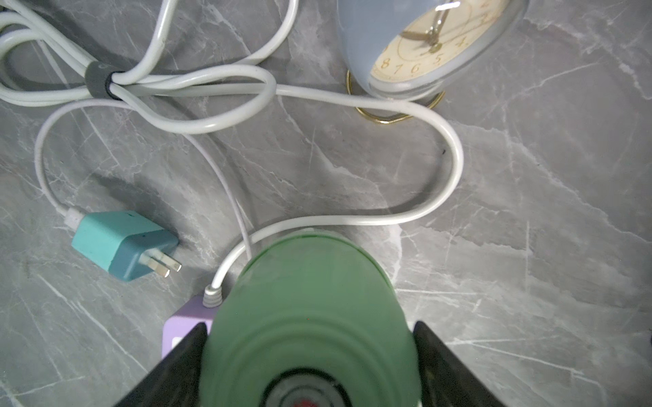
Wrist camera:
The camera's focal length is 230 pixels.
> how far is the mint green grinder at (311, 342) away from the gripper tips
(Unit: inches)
I'd put it at 1.3 in.
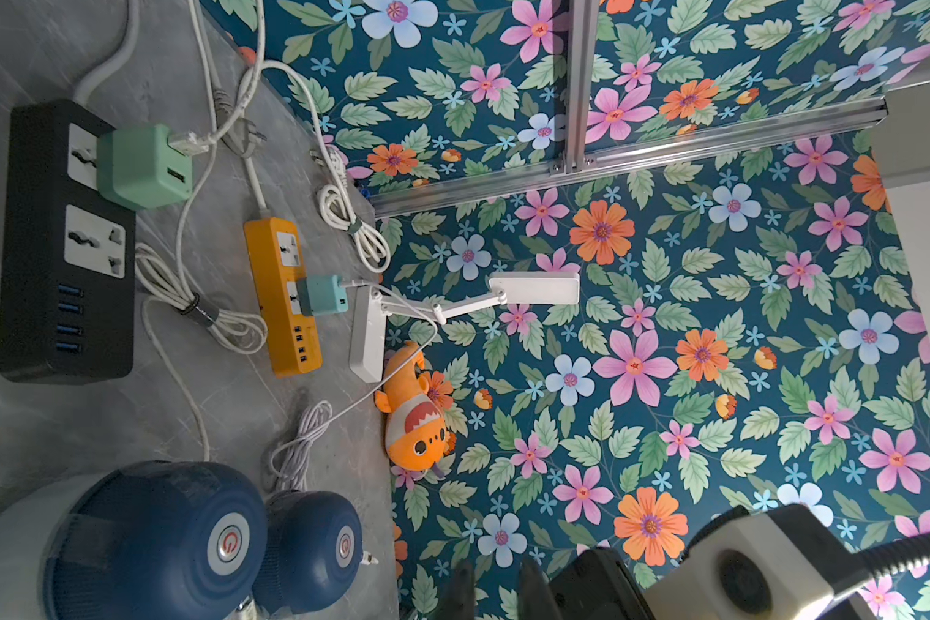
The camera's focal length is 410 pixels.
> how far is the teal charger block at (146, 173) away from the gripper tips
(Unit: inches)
I'd put it at 12.3 in.
